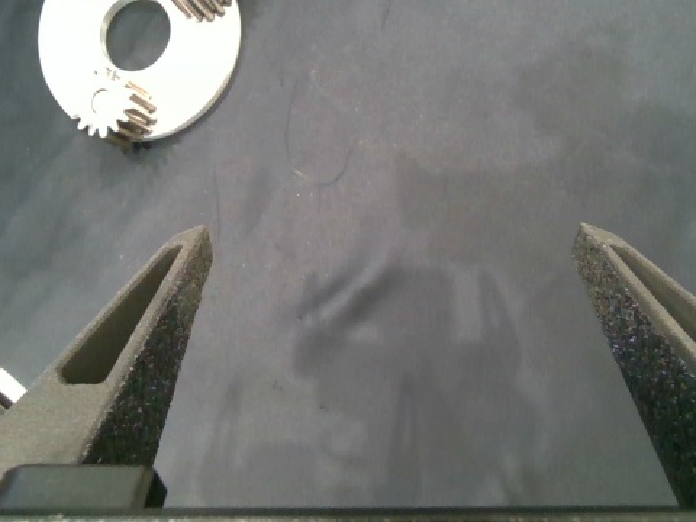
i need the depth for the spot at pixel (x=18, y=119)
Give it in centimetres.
The camera is 32.4 cm from the spot at pixel (x=18, y=119).
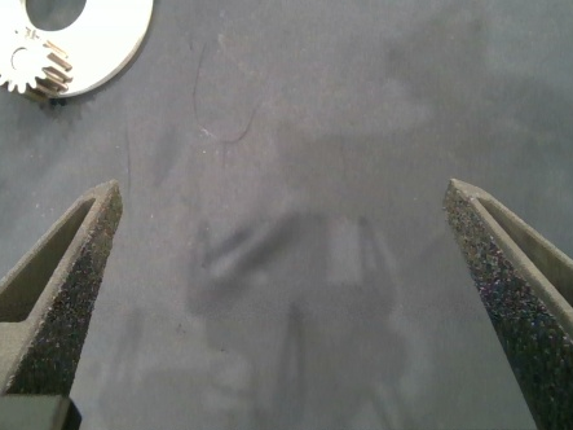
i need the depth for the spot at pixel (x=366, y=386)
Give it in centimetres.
The camera is 27.4 cm from the spot at pixel (x=366, y=386).
